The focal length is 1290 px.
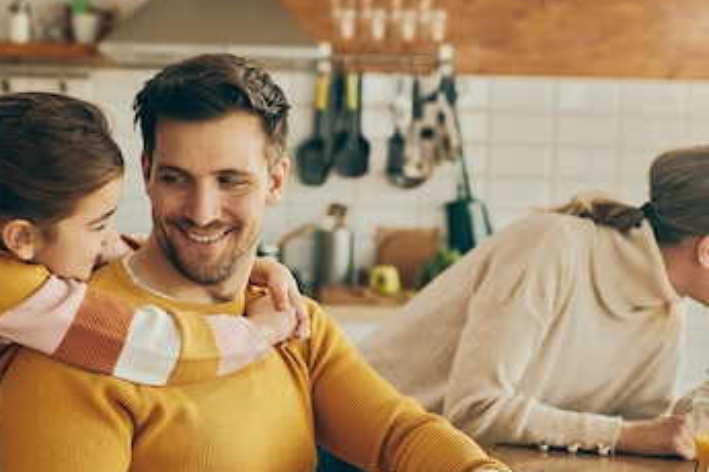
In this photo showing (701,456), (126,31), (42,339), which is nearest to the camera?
(42,339)

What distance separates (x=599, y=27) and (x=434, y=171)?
2.27 feet

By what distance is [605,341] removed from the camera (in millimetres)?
2255

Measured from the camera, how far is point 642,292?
2.25 metres

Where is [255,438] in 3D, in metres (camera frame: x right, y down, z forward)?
(-0.12, 0.24, 1.51)

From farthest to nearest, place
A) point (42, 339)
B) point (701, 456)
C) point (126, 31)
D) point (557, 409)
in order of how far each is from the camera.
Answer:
point (126, 31)
point (557, 409)
point (701, 456)
point (42, 339)

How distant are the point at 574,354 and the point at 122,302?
3.31ft

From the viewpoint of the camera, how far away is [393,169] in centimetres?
412

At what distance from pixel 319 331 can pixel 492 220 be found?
8.32ft

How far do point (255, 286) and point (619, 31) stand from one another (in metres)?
2.75

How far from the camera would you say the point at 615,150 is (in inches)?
165

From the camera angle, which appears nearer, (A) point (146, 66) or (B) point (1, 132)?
(B) point (1, 132)

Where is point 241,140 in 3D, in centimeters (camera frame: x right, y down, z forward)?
(-14, -12, 156)

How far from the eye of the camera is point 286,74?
13.6 ft

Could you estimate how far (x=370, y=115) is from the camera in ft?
13.6

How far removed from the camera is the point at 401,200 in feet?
13.7

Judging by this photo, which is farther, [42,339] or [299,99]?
[299,99]

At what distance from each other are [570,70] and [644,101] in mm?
253

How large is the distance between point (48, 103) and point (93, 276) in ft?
0.81

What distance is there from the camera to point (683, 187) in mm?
2297

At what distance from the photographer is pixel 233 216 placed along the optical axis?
1.57 metres

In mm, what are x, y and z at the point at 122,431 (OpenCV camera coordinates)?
(-249, 211, 1364)
